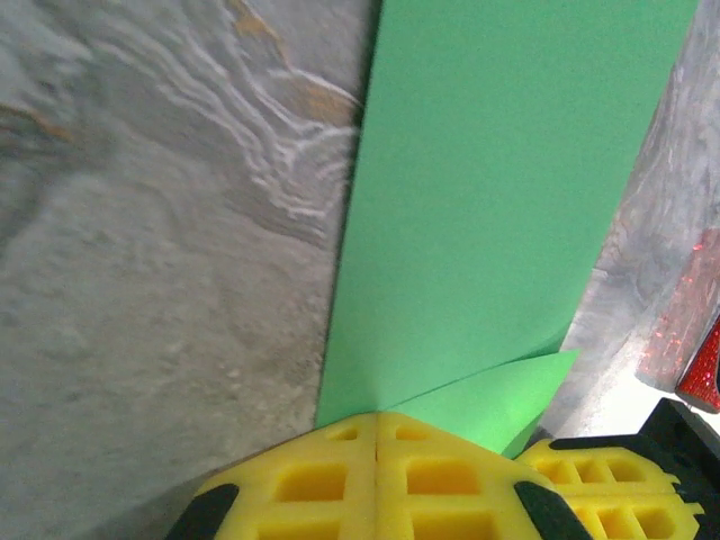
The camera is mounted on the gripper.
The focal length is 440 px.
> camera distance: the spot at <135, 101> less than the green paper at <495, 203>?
Yep
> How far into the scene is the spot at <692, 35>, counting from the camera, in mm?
That's 144 millimeters.
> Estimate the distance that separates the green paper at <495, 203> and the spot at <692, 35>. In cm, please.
I get 11.8 centimeters.
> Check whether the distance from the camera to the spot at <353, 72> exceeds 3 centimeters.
Yep
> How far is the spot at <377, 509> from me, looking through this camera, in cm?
I'd estimate 5.8 centimeters.
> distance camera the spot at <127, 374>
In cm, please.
Its depth is about 5.4 centimeters.
